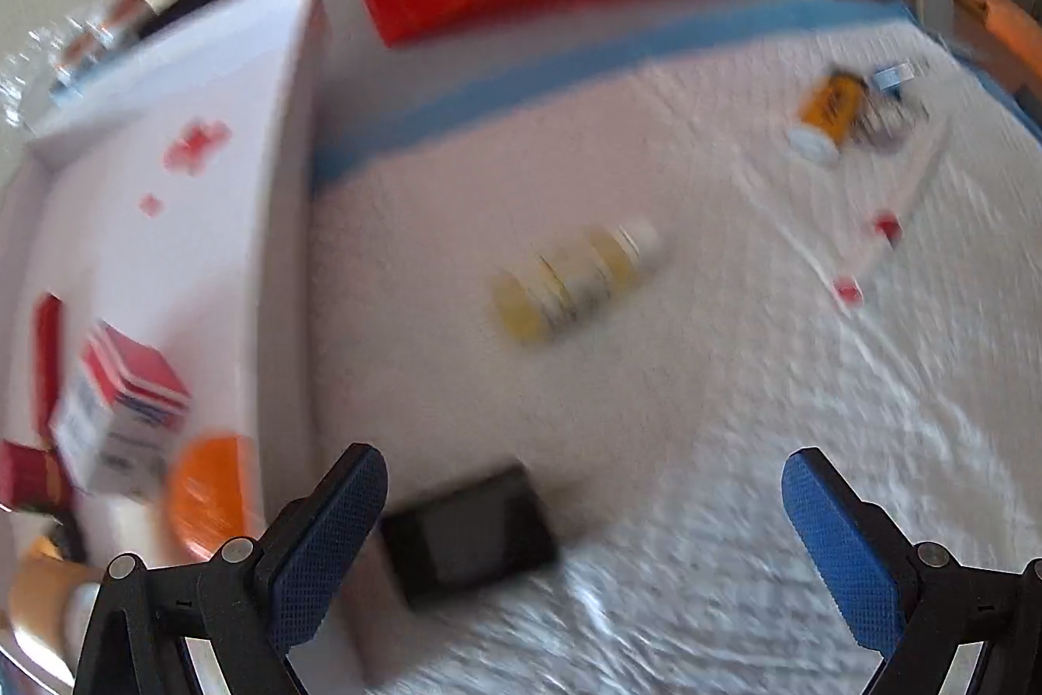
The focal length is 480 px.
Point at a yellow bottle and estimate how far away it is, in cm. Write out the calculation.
Position in the image: (575, 282)
Edge pixels: (499, 321), (659, 236)
Size in the image = sqrt((659 - 499)^2 + (321 - 236)^2) = 181 px
True size: about 5.6 cm
Distance from the camera = focal length * true size / size in the image = 480 * 5.6 / 181 = 14.9 cm
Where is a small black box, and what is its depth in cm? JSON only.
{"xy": [469, 538], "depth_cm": 10.6}
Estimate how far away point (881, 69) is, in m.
0.230
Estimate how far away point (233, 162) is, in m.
0.158
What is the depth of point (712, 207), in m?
0.173
